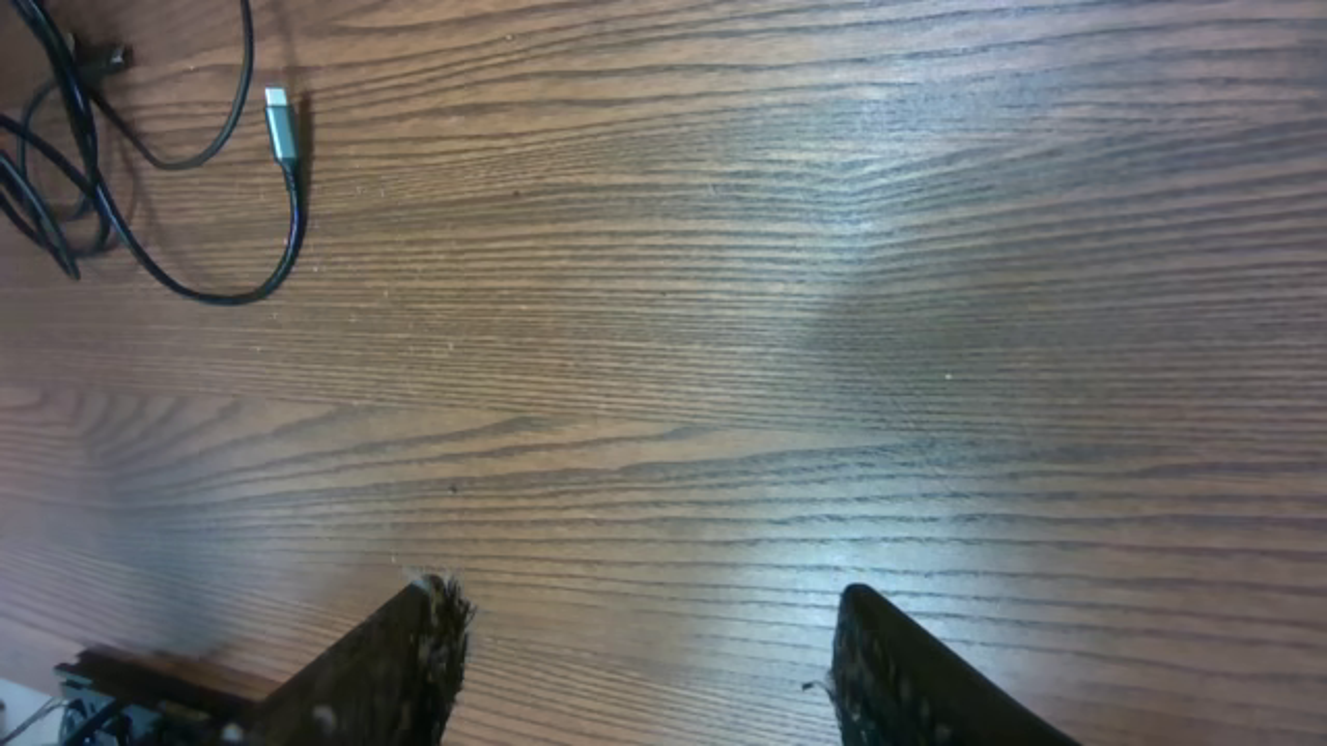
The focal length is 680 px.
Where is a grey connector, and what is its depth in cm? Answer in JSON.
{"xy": [278, 106], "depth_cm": 28.0}
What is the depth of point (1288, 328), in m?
0.180
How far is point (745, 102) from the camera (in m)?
0.217
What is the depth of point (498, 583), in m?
0.317
